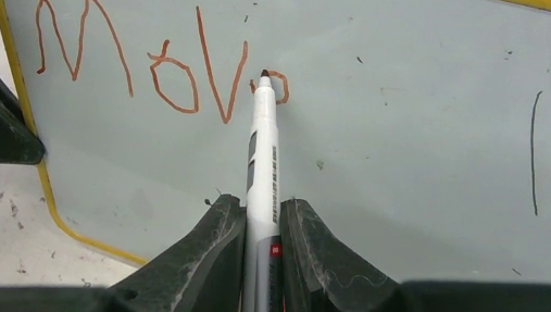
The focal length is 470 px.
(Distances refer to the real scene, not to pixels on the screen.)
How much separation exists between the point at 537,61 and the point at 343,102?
68mm

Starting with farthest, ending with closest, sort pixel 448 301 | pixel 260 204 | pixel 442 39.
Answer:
1. pixel 442 39
2. pixel 260 204
3. pixel 448 301

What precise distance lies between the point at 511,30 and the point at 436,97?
0.108 feet

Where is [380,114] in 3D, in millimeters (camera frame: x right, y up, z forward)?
(41, 16, 183)

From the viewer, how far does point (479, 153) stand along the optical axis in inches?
7.02

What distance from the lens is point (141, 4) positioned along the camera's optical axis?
18.9 centimetres

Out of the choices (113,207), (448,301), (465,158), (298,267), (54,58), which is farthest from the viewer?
(113,207)

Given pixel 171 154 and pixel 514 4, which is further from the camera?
pixel 171 154

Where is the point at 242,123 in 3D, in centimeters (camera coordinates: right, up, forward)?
(-1.4, 1.5, 20.9)

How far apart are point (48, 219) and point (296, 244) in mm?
284

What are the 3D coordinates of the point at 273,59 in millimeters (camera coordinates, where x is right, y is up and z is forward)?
(-1, 38, 185)

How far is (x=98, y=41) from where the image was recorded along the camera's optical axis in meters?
0.206

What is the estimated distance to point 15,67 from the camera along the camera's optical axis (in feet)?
0.753

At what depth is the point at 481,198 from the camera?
0.618ft

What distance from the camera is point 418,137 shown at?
0.601ft

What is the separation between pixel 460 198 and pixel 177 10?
136mm

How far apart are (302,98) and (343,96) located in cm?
1.7

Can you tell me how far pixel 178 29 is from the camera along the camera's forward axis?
0.627ft

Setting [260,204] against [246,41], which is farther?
[246,41]

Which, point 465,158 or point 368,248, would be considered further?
point 368,248

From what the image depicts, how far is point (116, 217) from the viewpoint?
0.922ft

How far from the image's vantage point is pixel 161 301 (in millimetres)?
69

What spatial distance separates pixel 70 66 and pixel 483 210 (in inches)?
7.63
